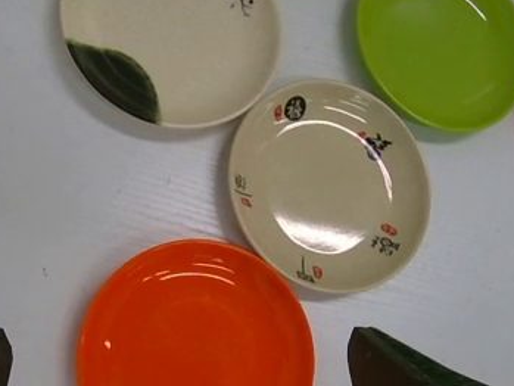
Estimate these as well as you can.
If the left and right halves of the photo were swapped, would the lime green plate at pixel (441, 31) end up in the left half? Yes
To look directly at the lime green plate at pixel (441, 31), should a person sharing the camera's viewpoint turn left or right? Right
